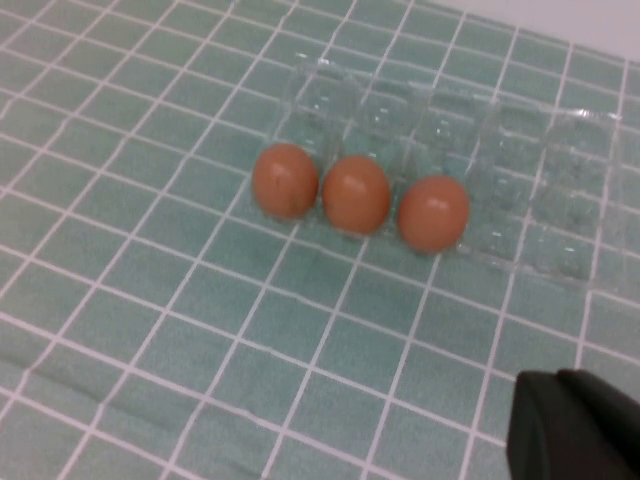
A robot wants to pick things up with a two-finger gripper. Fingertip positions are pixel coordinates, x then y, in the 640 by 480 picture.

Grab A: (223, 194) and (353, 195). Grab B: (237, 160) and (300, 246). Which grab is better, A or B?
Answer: B

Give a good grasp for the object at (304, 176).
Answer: [[253, 240], [321, 154]]

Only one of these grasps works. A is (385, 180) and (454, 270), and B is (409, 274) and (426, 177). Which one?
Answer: B

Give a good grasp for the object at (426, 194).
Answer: [[414, 178], [433, 280]]

